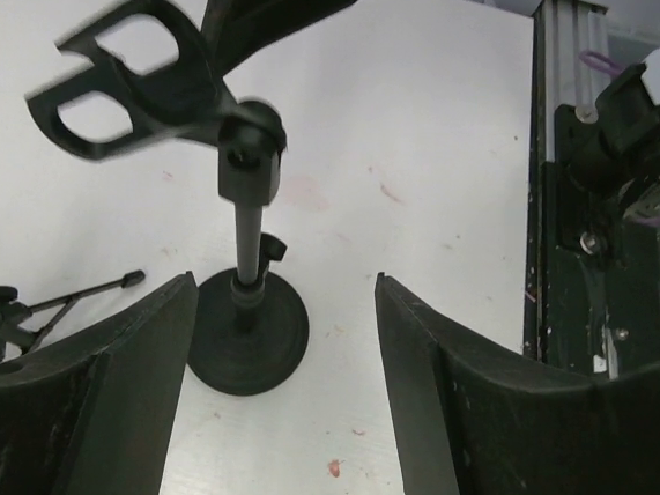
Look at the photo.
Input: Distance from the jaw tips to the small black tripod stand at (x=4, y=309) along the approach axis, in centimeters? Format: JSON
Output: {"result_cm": 8.1}
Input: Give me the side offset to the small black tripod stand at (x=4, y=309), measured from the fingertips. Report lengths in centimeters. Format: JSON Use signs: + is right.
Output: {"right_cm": -20.8}
